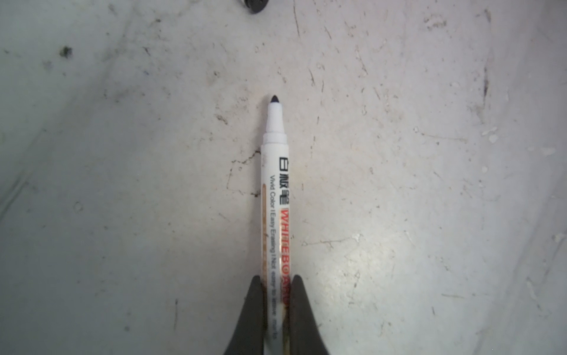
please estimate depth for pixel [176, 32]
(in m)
0.104 m
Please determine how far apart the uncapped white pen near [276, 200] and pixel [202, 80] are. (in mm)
70 mm
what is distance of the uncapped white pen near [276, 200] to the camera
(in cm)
8.9 cm
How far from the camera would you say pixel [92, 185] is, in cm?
9.7 cm
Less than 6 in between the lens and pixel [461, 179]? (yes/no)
yes
